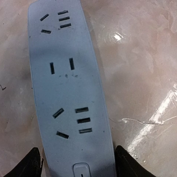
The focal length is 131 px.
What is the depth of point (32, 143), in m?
0.106
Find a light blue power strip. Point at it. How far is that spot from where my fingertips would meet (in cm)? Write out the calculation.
Where the fingertips would meet: pixel (76, 153), depth ~ 9.4 cm
Light blue power strip: pixel (68, 85), depth ~ 7.9 cm
Forward = object depth - fingertip depth = 7.9 - 9.4 = -1.5 cm
Right of the fingertips ~ -0.6 cm
Down from the fingertips ~ -5.3 cm
Total distance = sqrt(forward**2 + right**2 + down**2) = sqrt((-1.5)**2 + (-0.6)**2 + (-5.3)**2) = 5.5 cm
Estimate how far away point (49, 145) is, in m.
0.075
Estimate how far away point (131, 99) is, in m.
0.099
